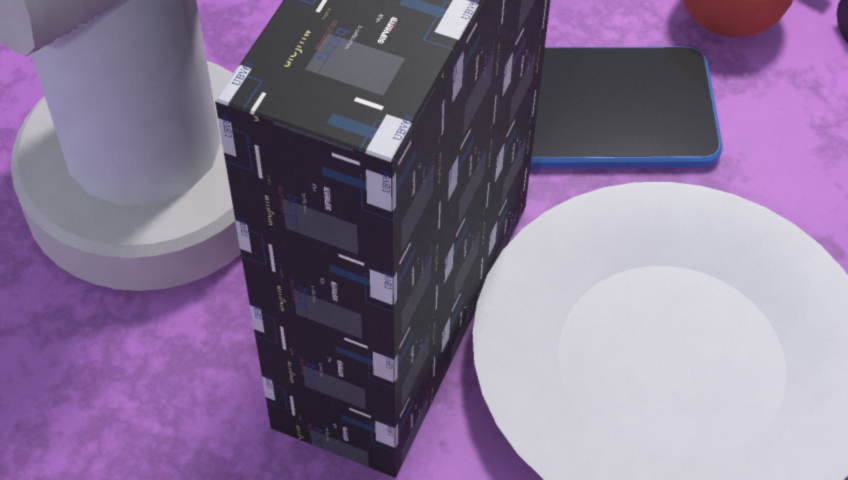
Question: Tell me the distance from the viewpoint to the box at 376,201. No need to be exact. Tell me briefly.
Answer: Roughly 432 mm.

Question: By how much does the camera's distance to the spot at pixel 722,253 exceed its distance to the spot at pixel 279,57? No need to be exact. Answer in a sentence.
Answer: It's 214 mm farther away.

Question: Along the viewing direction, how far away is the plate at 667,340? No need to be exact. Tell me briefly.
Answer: Maybe 627 mm.

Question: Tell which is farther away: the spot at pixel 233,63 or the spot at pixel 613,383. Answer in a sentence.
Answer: The spot at pixel 233,63 is further away.

